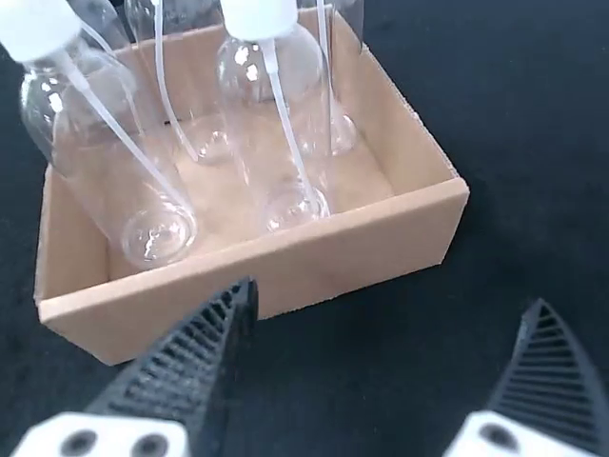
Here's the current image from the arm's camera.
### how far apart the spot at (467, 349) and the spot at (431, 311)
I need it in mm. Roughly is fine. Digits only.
19

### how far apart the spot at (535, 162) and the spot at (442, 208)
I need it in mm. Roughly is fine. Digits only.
89

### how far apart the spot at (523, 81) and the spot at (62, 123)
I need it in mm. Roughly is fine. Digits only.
233

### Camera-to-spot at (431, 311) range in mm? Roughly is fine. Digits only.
179

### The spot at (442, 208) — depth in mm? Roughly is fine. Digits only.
156

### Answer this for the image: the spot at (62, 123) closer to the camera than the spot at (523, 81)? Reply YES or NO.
YES

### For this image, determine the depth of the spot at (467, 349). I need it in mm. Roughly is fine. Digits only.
169

